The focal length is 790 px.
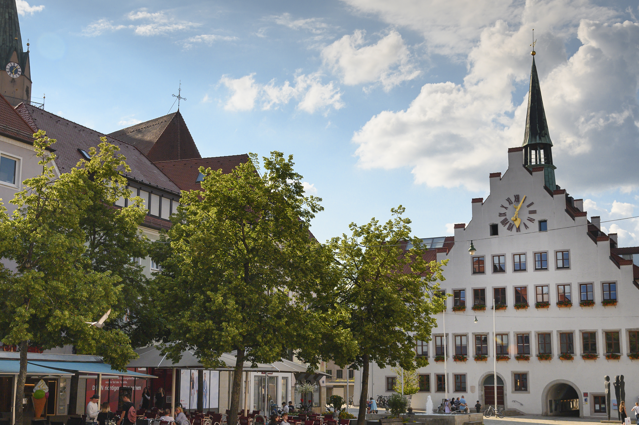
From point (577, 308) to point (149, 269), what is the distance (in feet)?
113

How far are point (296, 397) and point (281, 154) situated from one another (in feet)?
109

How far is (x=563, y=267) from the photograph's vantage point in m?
62.0

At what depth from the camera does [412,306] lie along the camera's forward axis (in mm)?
35120

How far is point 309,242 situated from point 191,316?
5498mm

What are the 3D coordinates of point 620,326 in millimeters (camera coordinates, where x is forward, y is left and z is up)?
(58998, -22304, -8446)

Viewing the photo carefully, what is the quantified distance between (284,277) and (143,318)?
5.61m

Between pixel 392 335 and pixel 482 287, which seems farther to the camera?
pixel 482 287

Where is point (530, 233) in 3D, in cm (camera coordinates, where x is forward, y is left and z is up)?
(6371, -1692, -172)

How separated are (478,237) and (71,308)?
49.0 meters

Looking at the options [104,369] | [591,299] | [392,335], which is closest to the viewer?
[104,369]

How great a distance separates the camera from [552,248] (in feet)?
206

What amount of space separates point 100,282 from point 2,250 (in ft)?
9.24

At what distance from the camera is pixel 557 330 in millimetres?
61109

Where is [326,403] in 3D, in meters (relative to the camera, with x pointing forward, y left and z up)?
(61.25, -0.51, -14.76)

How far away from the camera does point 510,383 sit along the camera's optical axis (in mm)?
62121

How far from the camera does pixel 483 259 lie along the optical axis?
214 ft

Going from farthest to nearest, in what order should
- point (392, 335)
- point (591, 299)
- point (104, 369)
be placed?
1. point (591, 299)
2. point (392, 335)
3. point (104, 369)

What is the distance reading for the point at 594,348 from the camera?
5962cm

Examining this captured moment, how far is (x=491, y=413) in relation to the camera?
2386 inches

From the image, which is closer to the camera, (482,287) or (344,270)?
(344,270)

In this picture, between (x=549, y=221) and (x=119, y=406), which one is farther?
(x=549, y=221)

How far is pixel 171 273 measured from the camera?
2986cm
